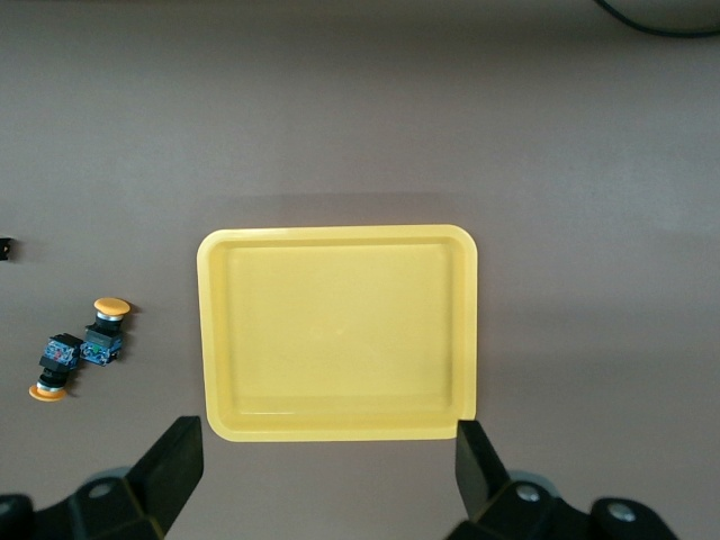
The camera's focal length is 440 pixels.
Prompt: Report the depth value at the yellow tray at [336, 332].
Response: approximately 0.553 metres

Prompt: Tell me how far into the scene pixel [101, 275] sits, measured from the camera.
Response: approximately 0.554 metres

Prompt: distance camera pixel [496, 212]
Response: approximately 0.535 metres

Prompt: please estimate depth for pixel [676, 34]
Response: approximately 0.512 metres

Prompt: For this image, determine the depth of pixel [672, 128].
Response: approximately 0.522 metres

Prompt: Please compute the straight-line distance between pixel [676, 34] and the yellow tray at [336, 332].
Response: approximately 0.542 metres

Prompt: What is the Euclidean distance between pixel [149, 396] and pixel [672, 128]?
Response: approximately 0.738 metres

